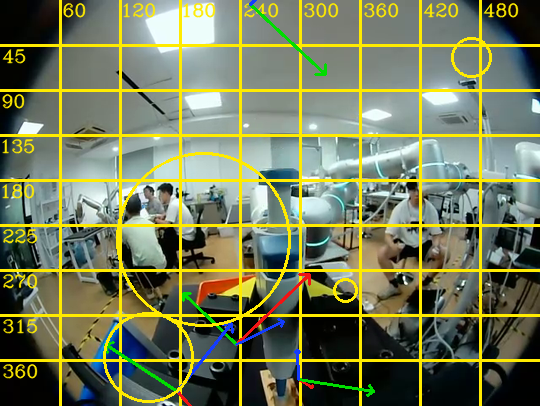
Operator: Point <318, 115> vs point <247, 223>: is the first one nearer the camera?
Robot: No
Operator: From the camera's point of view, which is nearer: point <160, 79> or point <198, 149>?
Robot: Point <160, 79>
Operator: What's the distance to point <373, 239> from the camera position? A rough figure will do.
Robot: Around 10 feet
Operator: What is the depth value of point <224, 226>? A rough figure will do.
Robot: Around 12 feet
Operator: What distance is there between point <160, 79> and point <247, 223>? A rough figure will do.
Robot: Around 7 feet
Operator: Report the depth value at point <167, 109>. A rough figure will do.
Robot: Around 8 feet
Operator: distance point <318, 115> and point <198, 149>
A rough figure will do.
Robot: Around 11 feet
